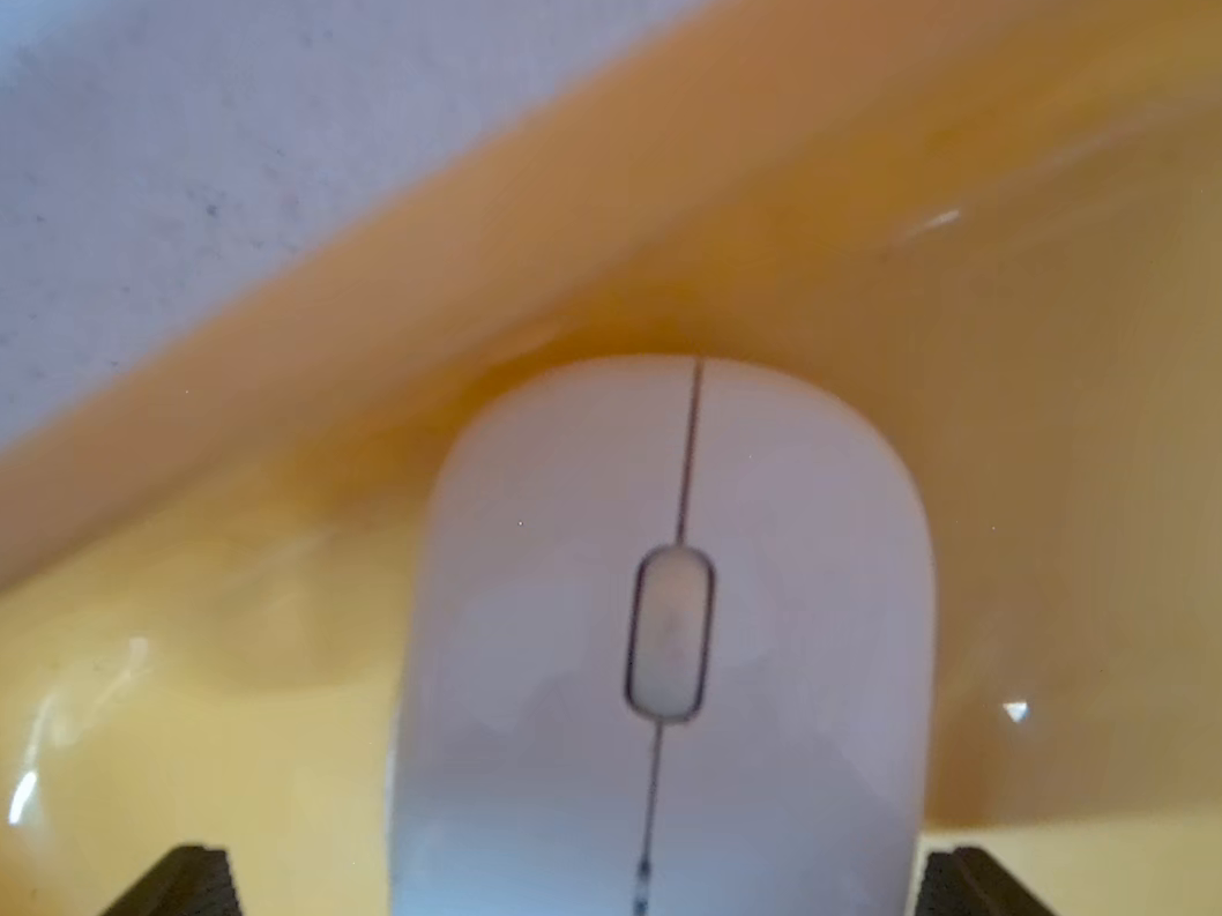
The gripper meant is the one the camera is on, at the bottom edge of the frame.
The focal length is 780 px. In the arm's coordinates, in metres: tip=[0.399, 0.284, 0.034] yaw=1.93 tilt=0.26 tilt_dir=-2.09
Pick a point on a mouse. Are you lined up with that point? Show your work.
Mouse: pixel (658, 723)
Where the gripper would land: (596, 895)
Error right in the image ≈ 0.007 m
Error up in the image ≈ 0.027 m
Image right, in the arm's axes = (cos(yaw), sin(yaw)) = (cos(1.93), sin(1.93)) = (-0.352, 0.936)
Image up, in the arm's axes = (-sin(yaw), cos(yaw)) = (-0.936, -0.352)
Move = error right × image right + error up × image up = 0.007 × (-0.352, 0.936) + 0.027 × (-0.936, -0.352) = (-0.028, -0.003) m
Goal = tip + move = (0.399, 0.284) + (-0.028, -0.003) = (0.371, 0.281) m
Length of the move = √((-0.028)² + (-0.003)²) = 0.028 m
Lined up (within 0.02 m)? 0.028 ≥ 0.02, so no
